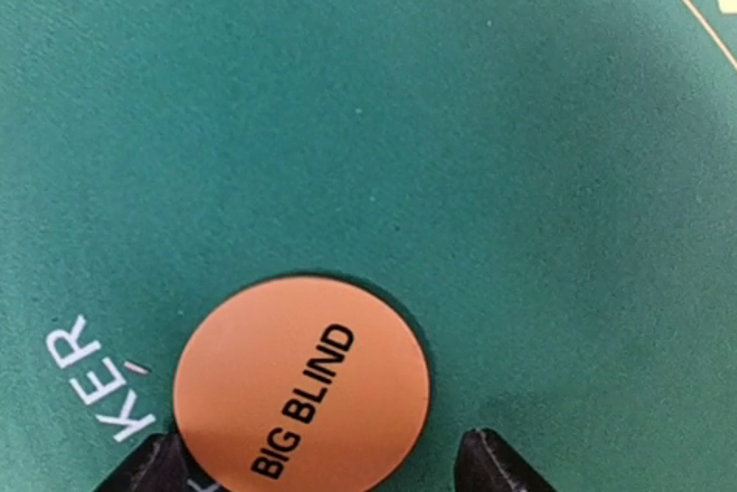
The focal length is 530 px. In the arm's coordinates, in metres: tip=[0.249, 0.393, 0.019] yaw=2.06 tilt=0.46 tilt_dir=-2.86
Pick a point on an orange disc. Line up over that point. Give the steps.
Orange disc: pixel (301, 385)
Spot straight below the gripper: (319, 460)
Gap right in the picture ≈ -0.003 m
Gap up in the picture ≈ 0.016 m
Picture right, in the arm's axes = (cos(yaw), sin(yaw)) = (cos(2.06), sin(2.06)) = (-0.470, 0.883)
Picture up, in the arm's axes = (-sin(yaw), cos(yaw)) = (-0.883, -0.470)
Move = gap right * picture right + gap up * picture up = -0.003 * (-0.470, 0.883) + 0.016 * (-0.883, -0.470) = (-0.013, -0.010) m
New position = tip + move = (0.249, 0.393) + (-0.013, -0.010) = (0.236, 0.383) m
Distance to move = sqrt((-0.013)^2 + (-0.010)^2) = 0.016 m
Lined up before the move (within 0.02 m)? 0.016 < 0.02, so yes
